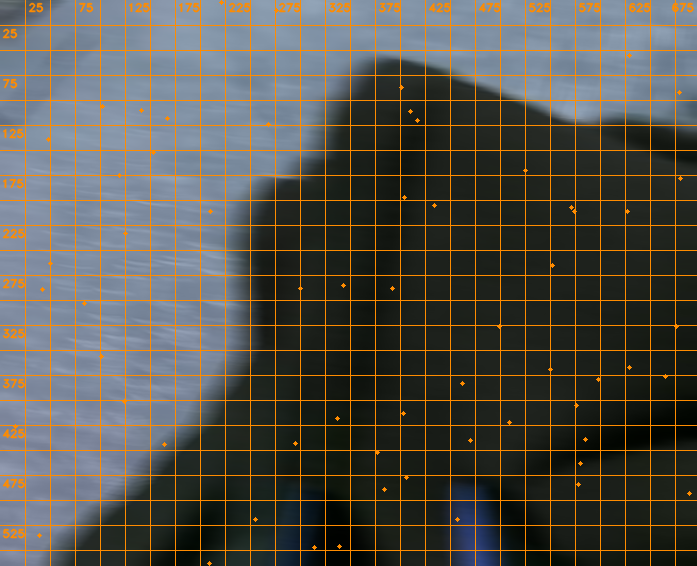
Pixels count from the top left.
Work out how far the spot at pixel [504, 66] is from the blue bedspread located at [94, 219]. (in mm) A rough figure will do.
207

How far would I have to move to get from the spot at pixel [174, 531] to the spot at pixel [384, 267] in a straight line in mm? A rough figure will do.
86

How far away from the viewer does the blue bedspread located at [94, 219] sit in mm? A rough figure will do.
289

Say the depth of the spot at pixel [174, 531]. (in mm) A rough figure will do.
142

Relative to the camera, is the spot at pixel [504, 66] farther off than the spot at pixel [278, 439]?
Yep.

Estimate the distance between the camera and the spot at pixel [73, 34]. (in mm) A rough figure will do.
548

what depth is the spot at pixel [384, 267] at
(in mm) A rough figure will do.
122

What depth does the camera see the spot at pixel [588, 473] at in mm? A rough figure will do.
99

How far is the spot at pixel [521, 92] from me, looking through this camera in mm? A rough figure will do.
207

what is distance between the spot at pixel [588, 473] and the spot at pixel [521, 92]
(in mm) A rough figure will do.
152

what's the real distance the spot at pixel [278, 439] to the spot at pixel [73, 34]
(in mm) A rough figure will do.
584

